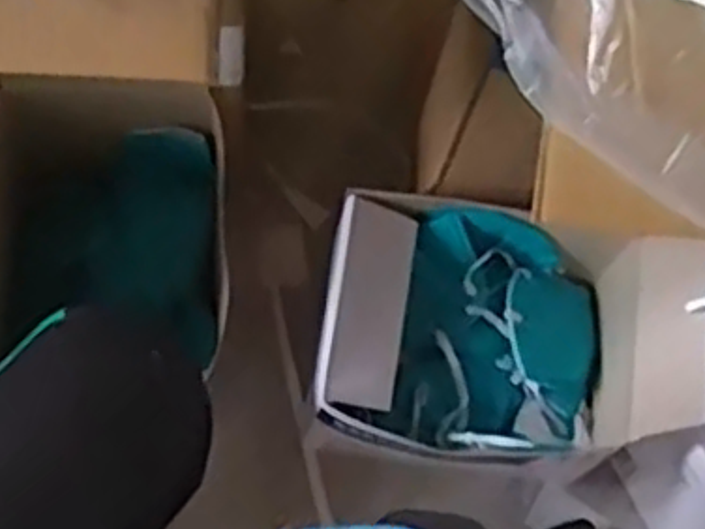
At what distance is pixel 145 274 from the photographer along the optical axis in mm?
1042

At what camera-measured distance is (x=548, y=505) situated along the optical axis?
3.490 ft

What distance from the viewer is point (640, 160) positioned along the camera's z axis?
0.613m

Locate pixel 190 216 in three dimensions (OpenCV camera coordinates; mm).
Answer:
(-154, -45, 1035)

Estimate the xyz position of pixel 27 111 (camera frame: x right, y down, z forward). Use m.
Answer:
(-0.302, -0.142, 1.002)

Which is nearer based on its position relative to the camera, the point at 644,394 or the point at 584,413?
the point at 644,394

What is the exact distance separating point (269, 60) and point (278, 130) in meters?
0.078

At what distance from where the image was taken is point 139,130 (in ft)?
3.347

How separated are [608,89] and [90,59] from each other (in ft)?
0.942

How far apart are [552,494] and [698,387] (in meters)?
0.241

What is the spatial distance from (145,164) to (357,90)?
0.304 metres

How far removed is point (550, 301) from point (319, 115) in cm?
35.3

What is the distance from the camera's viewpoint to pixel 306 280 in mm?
1122

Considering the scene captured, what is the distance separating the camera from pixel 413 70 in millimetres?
1232

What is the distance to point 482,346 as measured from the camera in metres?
1.009

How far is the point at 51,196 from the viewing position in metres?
1.028

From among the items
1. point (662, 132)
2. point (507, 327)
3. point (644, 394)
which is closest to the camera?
point (662, 132)

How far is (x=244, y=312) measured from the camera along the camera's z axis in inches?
43.03

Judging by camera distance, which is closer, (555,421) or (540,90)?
(540,90)

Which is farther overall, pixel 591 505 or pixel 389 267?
pixel 591 505

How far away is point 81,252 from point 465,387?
0.384 m

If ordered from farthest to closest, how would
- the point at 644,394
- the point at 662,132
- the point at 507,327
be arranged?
the point at 507,327 → the point at 644,394 → the point at 662,132

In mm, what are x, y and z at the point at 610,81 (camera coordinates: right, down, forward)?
(136, -97, 587)
